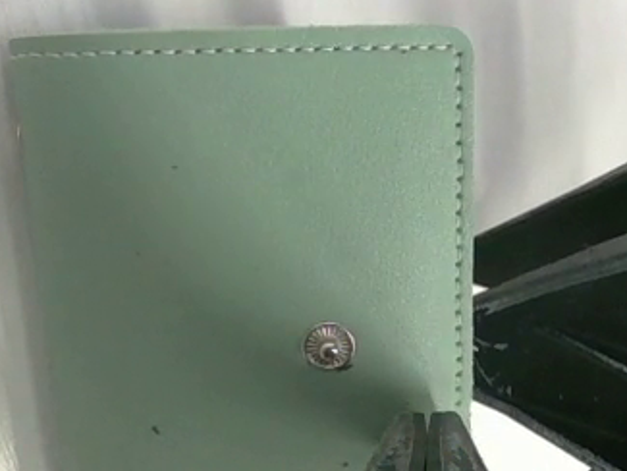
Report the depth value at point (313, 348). Approximately 5.6 inches.
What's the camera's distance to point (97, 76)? Approximately 5.5 inches.
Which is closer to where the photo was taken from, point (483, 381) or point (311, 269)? Point (311, 269).
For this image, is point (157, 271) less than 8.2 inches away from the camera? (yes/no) Yes.
